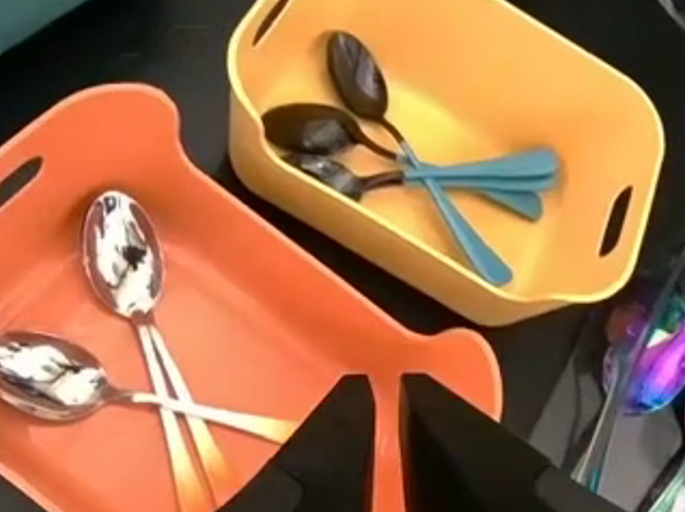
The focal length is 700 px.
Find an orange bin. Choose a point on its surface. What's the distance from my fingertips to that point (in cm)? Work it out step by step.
Where the fingertips would meet: at (381, 401), depth ≈ 11.0 cm
Orange bin: at (505, 91), depth ≈ 38.8 cm
Ahead = object depth - fingertip depth = 38.8 - 11.0 = 27.8 cm
Right of the fingertips ≈ 9.5 cm
Down from the fingertips ≈ -12.5 cm
Total distance = √(ahead² + right² + down²) = √(27.8² + 9.5² + (-12.5)²) = 31.9 cm
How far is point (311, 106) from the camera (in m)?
0.383
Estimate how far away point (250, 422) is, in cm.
30.9
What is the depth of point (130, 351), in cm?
30.9
